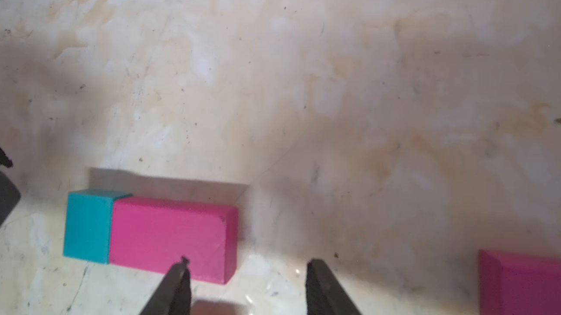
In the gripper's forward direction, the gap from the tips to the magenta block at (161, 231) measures 35 millimeters.
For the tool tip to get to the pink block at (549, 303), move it 95 millimeters right, 0 millimeters down and 4 millimeters back.
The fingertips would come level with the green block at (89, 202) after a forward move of 51 millimeters.
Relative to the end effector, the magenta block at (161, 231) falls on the left.
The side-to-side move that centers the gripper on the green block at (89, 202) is 78 millimeters left.
